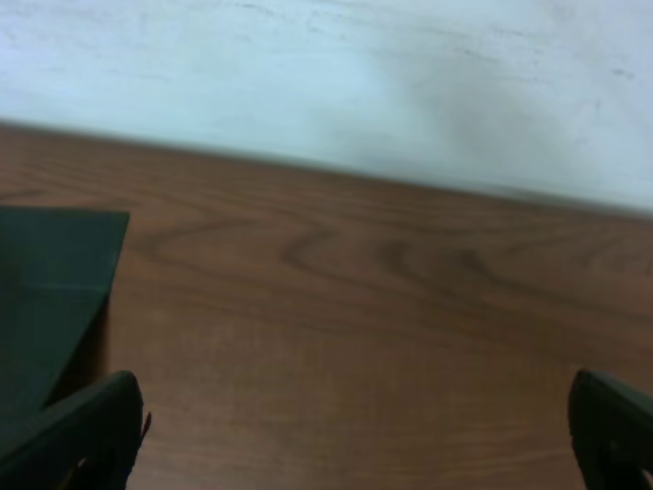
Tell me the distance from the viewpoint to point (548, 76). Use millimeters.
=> 359 mm
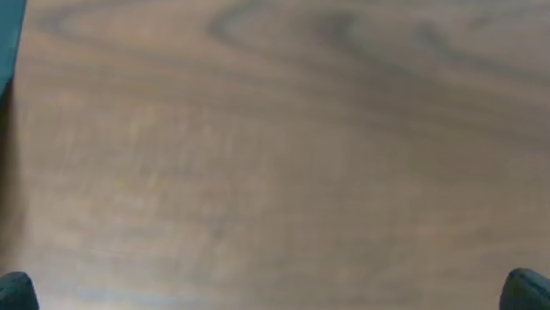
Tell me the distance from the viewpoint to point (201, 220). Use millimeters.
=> 345 mm
